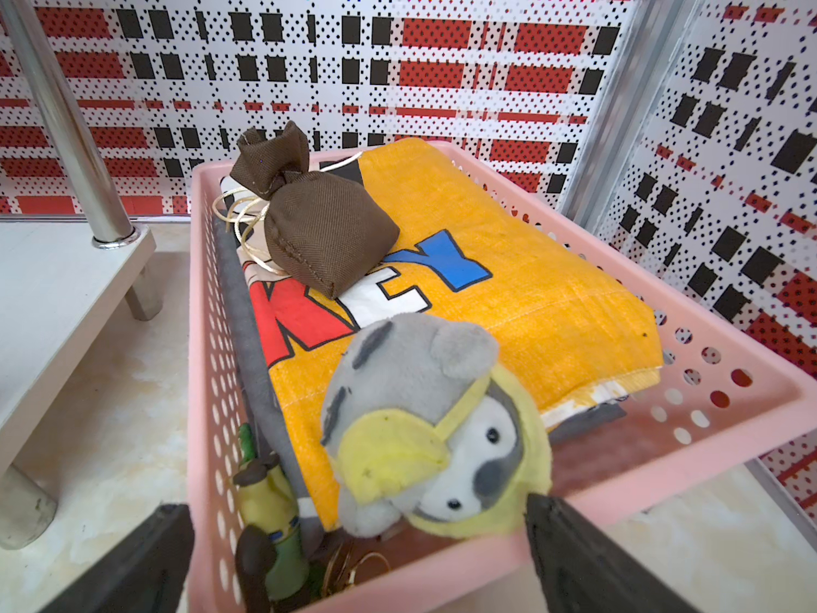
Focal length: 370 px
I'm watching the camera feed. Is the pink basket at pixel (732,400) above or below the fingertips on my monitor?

above

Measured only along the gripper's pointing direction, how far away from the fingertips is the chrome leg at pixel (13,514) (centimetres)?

5.2

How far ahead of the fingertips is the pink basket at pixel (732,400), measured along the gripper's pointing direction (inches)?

3.5

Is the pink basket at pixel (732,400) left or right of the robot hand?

right

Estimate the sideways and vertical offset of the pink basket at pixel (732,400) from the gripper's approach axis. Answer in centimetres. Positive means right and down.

[19.1, 2.9]

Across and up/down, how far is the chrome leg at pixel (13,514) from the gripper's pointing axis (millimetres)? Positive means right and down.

[-162, 64]

